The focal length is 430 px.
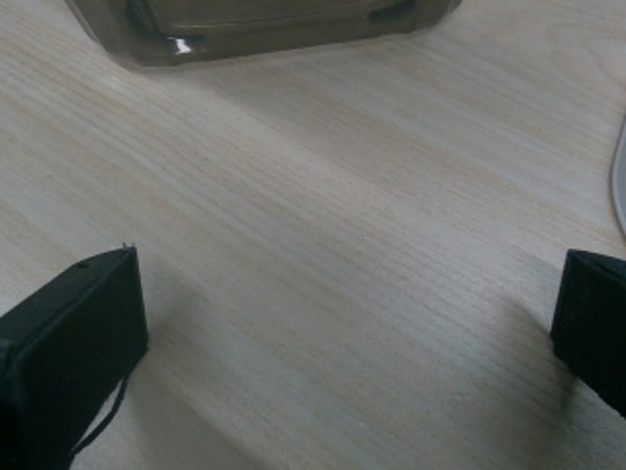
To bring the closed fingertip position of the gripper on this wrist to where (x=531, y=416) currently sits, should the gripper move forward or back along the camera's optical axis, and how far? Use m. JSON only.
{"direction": "back", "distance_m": 0.022}

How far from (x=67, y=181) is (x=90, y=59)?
0.047m

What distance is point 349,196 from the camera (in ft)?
0.372

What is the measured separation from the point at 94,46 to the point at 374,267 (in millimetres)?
116

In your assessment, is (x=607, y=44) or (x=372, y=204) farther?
(x=607, y=44)

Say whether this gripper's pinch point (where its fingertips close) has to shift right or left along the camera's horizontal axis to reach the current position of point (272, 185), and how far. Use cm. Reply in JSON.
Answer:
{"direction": "left", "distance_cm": 1.9}

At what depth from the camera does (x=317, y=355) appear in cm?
9.5

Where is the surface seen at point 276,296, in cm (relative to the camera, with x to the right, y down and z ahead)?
(-0.9, 1.5, 10.1)

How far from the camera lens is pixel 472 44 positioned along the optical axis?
0.460 ft

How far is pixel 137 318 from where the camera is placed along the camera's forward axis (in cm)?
7.6

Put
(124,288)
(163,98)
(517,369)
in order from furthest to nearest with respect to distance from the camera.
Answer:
(163,98) → (517,369) → (124,288)

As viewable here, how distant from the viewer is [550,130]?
0.125 metres

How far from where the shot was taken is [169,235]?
10.8cm

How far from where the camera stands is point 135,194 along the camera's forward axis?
11.3 centimetres

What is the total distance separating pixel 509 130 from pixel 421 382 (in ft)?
0.256

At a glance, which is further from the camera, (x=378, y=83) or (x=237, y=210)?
(x=378, y=83)

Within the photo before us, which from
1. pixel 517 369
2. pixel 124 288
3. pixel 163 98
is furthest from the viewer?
pixel 163 98

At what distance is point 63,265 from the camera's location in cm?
10.4

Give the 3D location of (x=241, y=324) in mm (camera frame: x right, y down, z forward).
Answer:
(-16, 20, 98)

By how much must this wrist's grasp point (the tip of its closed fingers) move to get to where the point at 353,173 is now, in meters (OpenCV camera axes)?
(0.003, -0.023, 0.004)

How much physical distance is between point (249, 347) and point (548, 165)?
95 mm

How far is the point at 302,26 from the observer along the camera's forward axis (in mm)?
133

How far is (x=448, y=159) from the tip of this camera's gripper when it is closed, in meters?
0.041

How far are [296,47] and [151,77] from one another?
0.047 metres

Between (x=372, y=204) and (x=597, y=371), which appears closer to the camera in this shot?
(x=597, y=371)

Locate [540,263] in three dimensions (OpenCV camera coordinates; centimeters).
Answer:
(5.7, 0.7, 10.6)

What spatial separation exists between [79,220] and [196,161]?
3.4 centimetres
